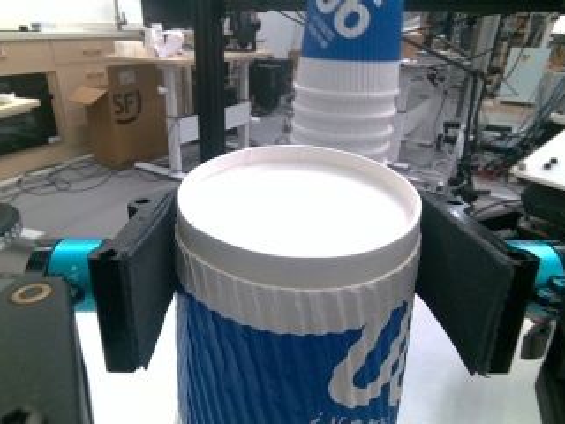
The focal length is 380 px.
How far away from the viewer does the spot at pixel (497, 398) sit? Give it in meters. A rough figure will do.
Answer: Roughly 0.36 meters
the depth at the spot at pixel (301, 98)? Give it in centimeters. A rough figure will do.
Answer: Roughly 28 centimeters
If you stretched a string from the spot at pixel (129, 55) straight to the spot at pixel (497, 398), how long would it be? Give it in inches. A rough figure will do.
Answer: Roughly 90 inches
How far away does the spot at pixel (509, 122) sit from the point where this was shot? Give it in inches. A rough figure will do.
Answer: Roughly 145 inches
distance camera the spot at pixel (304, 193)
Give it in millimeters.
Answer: Roughly 99 millimeters
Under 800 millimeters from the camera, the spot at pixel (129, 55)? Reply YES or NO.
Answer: NO
